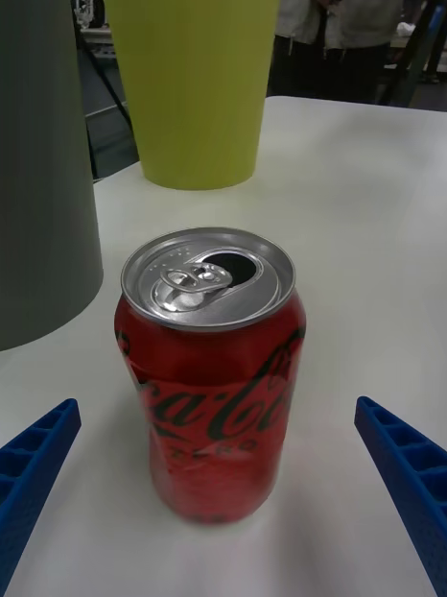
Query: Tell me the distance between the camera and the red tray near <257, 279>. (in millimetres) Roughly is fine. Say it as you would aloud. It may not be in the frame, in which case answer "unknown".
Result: unknown
Query: The point at <140, 428> or the can near <212, 371>: which one is nearer the camera? It may not be in the frame, in which case answer "unknown".
Result: The can near <212, 371>
